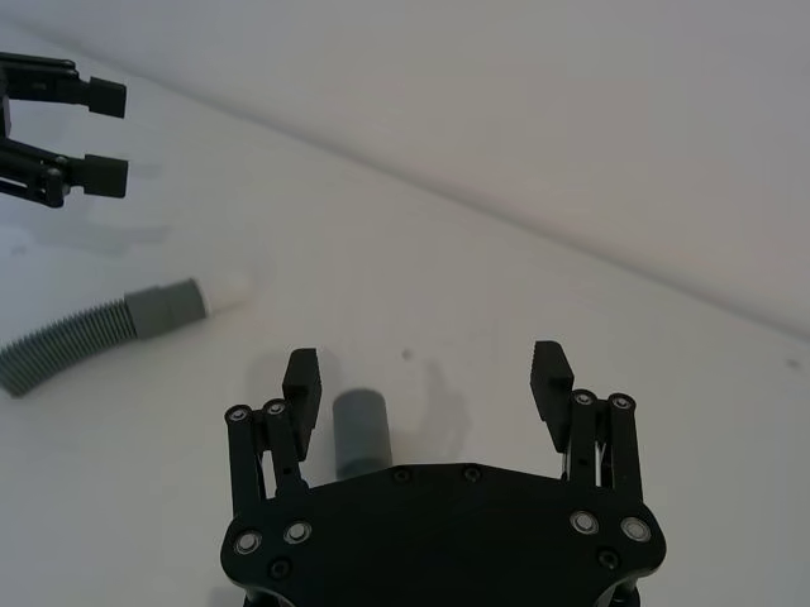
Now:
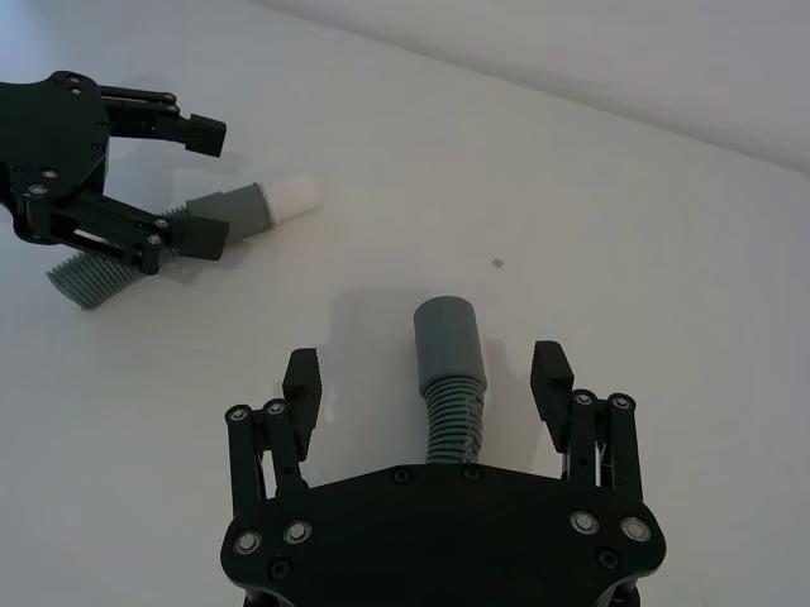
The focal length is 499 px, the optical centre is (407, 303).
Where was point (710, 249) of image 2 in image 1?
[580, 344]
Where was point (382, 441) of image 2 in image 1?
hidden
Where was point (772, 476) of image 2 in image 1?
hidden
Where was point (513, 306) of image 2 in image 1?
[418, 393]
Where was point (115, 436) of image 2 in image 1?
[37, 524]
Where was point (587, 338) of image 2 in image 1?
[480, 422]
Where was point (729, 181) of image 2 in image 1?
[596, 286]
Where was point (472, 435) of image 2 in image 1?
hidden
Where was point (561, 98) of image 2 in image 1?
[465, 206]
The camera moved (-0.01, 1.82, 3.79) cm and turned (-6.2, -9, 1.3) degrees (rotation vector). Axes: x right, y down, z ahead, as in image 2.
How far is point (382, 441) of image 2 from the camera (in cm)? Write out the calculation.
Same point in image 1: hidden, so can't triangulate
Depth ≈ 20.4 cm
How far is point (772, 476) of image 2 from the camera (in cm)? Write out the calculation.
Same point in image 1: hidden, so can't triangulate
Depth ≈ 19.8 cm
